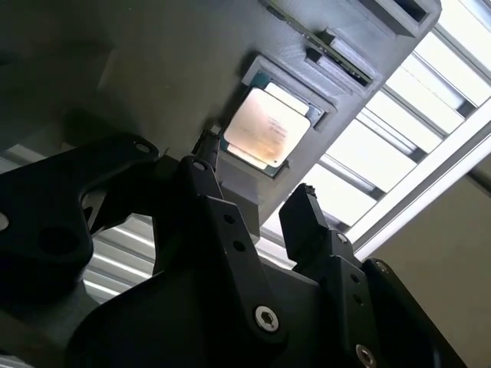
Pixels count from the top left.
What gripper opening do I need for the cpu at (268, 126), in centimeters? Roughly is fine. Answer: about 4 centimeters
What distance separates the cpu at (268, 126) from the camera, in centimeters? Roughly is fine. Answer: about 18 centimeters
